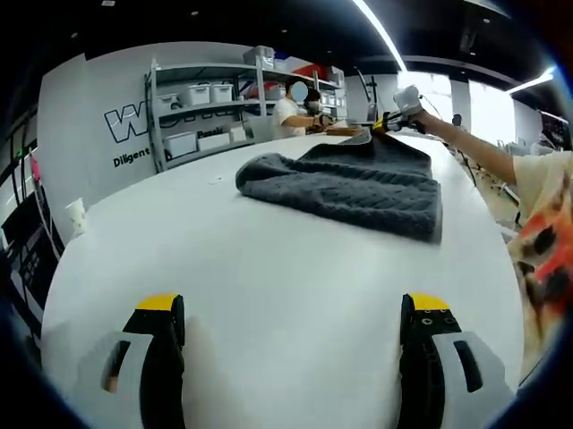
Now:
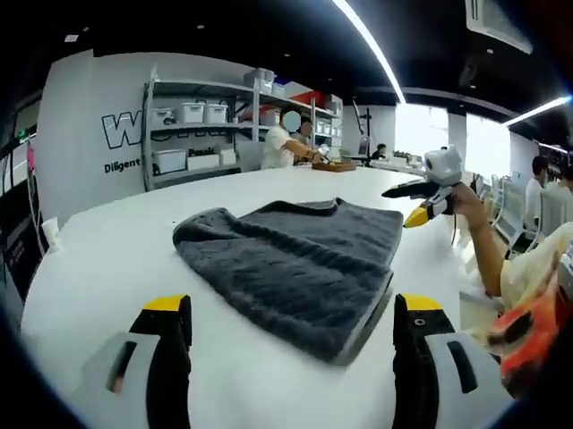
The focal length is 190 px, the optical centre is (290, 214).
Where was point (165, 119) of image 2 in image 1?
[171, 104]
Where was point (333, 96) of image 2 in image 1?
[334, 68]
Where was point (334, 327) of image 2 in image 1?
[423, 210]
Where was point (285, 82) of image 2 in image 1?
[285, 58]
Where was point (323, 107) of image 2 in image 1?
[326, 79]
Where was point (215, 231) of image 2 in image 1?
[279, 169]
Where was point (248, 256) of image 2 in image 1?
[323, 180]
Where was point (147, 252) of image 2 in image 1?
[203, 202]
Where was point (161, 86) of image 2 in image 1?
[163, 73]
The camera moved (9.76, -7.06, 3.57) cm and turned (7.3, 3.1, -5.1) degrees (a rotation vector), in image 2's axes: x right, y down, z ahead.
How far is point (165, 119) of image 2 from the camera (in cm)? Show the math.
Same point in image 1: (171, 104)
Lens distortion: too large to triangulate
Depth by eye ~ 153.5 cm
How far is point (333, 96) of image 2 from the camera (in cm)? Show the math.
Same point in image 1: (334, 68)
Lens distortion: too large to triangulate
Depth by eye ~ 461.9 cm
